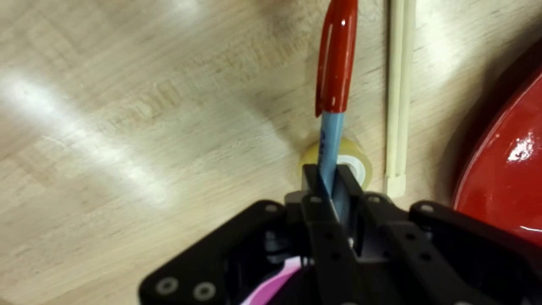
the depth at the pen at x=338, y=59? Around 133 mm
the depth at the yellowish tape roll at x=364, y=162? Around 192 mm
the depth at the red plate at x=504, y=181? Around 228 mm
